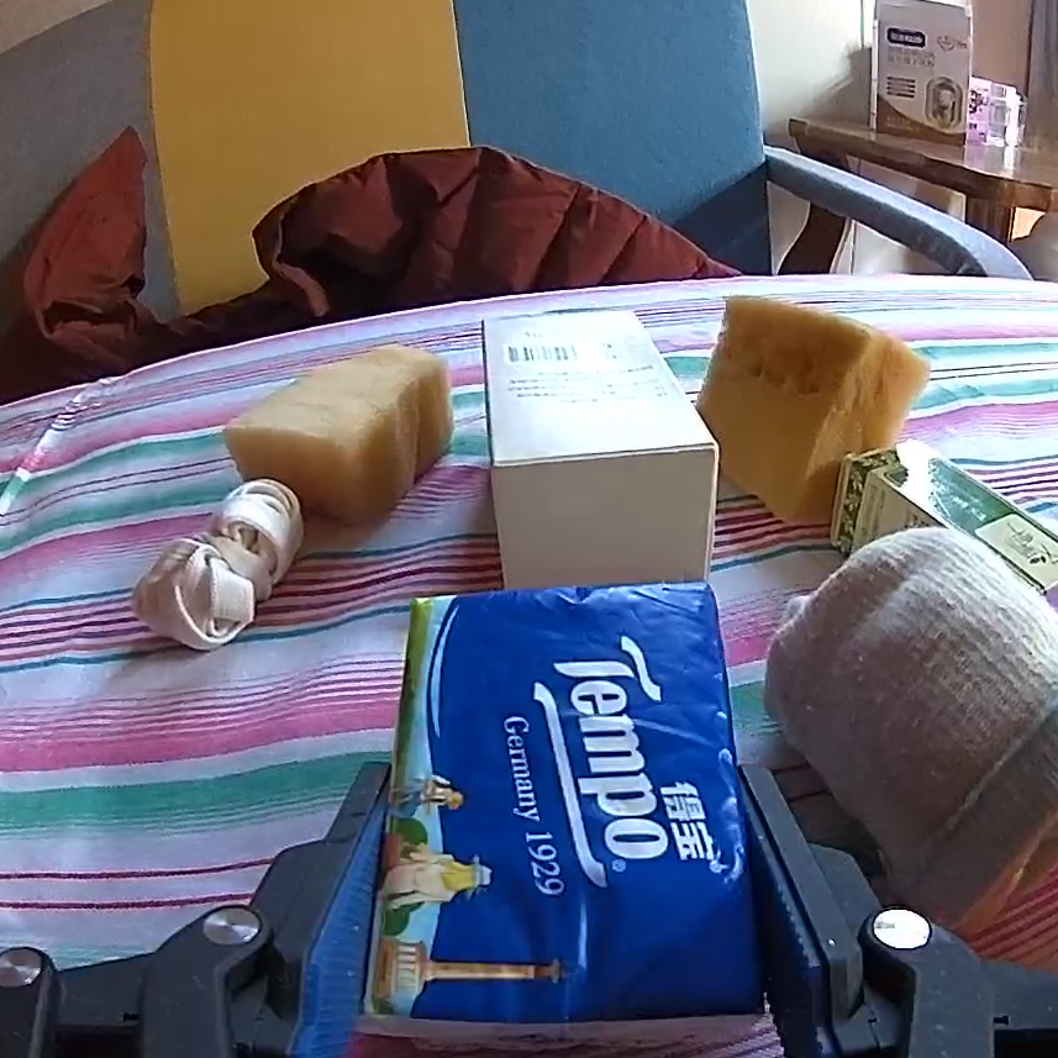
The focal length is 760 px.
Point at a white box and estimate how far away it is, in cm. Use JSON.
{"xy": [605, 462], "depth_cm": 16.4}
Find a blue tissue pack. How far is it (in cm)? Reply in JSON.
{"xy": [564, 830], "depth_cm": 9.8}
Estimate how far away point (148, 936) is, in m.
0.123
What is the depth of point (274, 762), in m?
0.160
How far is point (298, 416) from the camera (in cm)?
21.6
